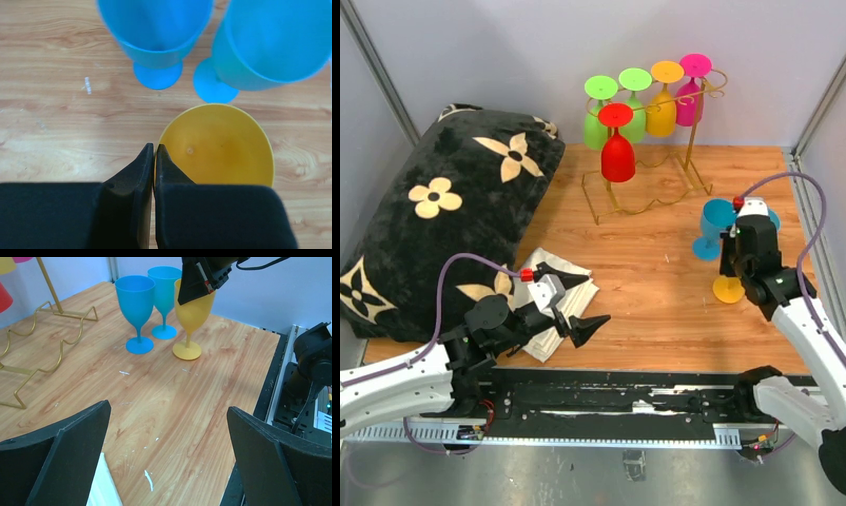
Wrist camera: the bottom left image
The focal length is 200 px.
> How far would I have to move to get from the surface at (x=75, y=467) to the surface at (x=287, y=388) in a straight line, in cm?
About 46.0 centimetres, straight-line.
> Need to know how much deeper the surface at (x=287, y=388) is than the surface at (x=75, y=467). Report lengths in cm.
I'd say 34.3 centimetres.
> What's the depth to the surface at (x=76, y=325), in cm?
About 60.4 centimetres.
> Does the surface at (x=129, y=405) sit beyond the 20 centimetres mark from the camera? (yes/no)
yes
